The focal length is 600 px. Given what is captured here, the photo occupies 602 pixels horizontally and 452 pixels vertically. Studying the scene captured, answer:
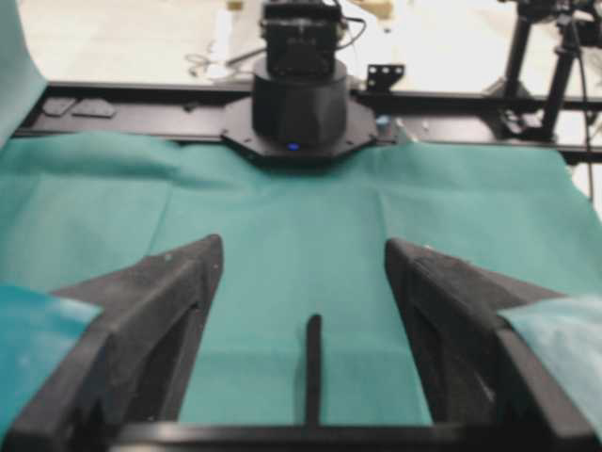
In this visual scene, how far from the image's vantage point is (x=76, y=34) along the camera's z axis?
2277mm

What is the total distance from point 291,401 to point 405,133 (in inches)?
16.57

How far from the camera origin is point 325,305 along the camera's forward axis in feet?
1.691

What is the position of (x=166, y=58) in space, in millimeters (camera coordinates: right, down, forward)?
(-432, -565, 2077)

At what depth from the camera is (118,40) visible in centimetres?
223.4

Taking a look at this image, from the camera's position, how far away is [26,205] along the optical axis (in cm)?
63.8

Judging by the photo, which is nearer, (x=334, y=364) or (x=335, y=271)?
(x=334, y=364)

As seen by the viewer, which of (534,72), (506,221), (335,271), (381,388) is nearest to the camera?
(381,388)

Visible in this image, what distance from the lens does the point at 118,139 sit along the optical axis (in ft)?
2.406

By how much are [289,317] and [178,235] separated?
0.161m

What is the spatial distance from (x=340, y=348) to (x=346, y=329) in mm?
23

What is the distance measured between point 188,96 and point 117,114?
0.110 meters

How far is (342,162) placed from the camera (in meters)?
0.722

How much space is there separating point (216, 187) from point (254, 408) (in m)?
0.308

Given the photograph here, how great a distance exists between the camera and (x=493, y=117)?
86.7 centimetres

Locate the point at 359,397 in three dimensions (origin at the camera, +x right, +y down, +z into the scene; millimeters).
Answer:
(49, 127, 432)

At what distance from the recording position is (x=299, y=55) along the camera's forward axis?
692 millimetres

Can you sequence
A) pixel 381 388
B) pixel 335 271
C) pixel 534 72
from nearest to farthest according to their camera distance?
pixel 381 388, pixel 335 271, pixel 534 72

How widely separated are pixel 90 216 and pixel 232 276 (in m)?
0.182

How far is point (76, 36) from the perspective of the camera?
7.437ft

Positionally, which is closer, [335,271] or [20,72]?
[335,271]

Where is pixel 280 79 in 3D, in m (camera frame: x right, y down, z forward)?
(-0.012, -0.165, 0.698)

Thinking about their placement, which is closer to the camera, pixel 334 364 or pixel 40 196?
pixel 334 364
